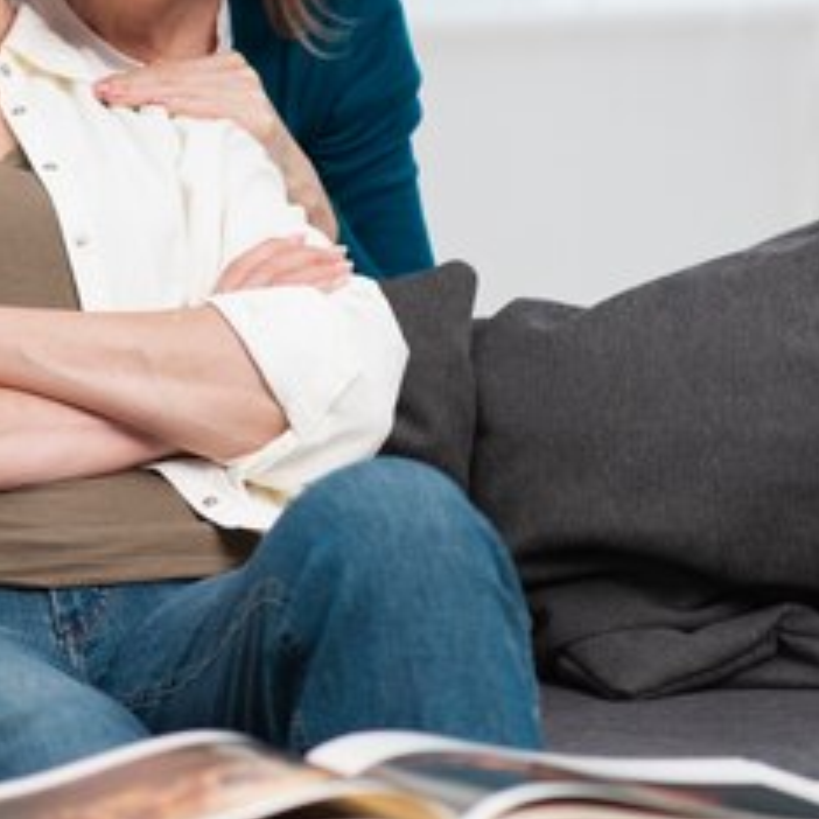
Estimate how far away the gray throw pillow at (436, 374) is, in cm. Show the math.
Edge pixels: (461, 261), (461, 487)
Physical span ≈ 18.4 cm
Apparent span = 487 - 261 = 226 px
Focal length ≈ 3180 px
Distance from the camera = focal length × physical span / apparent span = 3180 × 18.4 / 226 = 258.9 cm
